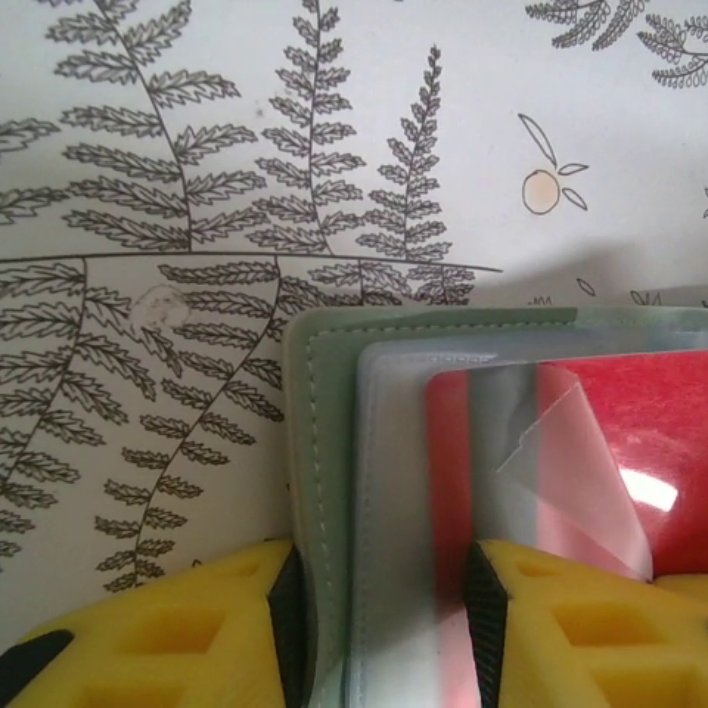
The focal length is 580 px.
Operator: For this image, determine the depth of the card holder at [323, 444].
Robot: ~0.088 m
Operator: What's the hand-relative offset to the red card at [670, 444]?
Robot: right: 0.044 m, up: 0.019 m, forward: 0.006 m
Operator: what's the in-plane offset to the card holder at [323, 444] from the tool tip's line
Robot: left: 0.010 m, up: 0.021 m
